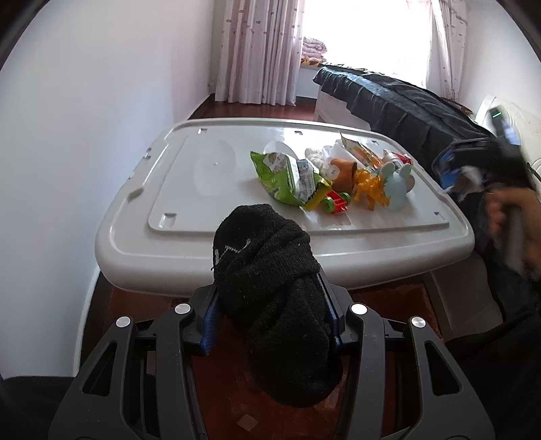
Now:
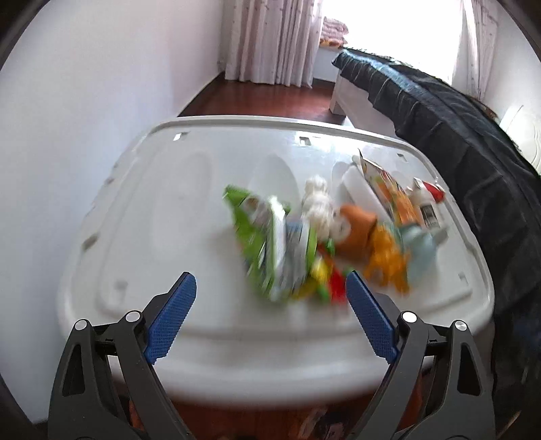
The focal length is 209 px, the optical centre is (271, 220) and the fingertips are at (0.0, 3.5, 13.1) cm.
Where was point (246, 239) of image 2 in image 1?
[269, 180]
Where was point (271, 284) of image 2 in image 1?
[293, 195]
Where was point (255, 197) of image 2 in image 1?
[273, 153]
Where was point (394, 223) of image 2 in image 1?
[369, 167]
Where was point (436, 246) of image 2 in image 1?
[407, 187]
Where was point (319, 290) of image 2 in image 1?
[326, 198]
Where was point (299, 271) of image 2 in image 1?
[310, 187]
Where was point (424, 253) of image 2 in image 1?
[395, 182]
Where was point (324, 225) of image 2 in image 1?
[321, 167]
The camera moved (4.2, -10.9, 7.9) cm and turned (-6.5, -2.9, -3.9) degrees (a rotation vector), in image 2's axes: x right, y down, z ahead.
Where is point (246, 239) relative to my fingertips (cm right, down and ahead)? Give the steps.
In image 1: (269, 180)
Lens distortion: small
Without the rotation = (269, 180) rotated by (6.5, 2.9, 3.9) degrees = (283, 155)
Disparity in y = 155 - 239 = -84 px
Pixels from centre = 155 - 220 = -65 px
Depth = (focal length * move down - pixels from centre * move ahead) / disparity = (209 * (-10.9) - (-65) * 7.9) / (-84) = (-2278.1 - (-513.5)) / (-84) = -1764.6 / (-84) = 21.0 cm
Right of the camera = (x - centre x) * depth / focal length = (246 - 271) * 21.0 / 209 = -2.5 cm
Down from the camera = (y - centre y) * depth / focal length = (239 - 220) * 21.0 / 209 = 1.9 cm
From the fingertips = (right, down, depth) - fingertips = (-2.5, 1.9, 21.0) - (0.0, 3.5, 13.1) = (-2.5, -1.6, 7.9) cm
Between the fingers? no
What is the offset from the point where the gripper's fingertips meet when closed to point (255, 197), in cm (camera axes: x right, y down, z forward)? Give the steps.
In image 1: (273, 153)
Lens distortion: small
Without the rotation = (273, 153) rotated by (6.5, 2.9, 3.9) degrees = (290, 126)
Disparity in y = 126 - 197 = -71 px
Pixels from centre = 126 - 220 = -94 px
Depth = (focal length * move down - pixels from centre * move ahead) / disparity = (209 * (-10.9) - (-94) * 7.9) / (-71) = (-2278.1 - (-742.6)) / (-71) = -1535.5 / (-71) = 21.6 cm
Right of the camera = (x - centre x) * depth / focal length = (255 - 271) * 21.6 / 209 = -1.7 cm
Down from the camera = (y - centre y) * depth / focal length = (197 - 220) * 21.6 / 209 = -2.4 cm
From the fingertips = (right, down, depth) - fingertips = (-1.7, -2.4, 21.6) - (0.0, 3.5, 13.1) = (-1.7, -5.9, 8.5) cm
Between the fingers? no
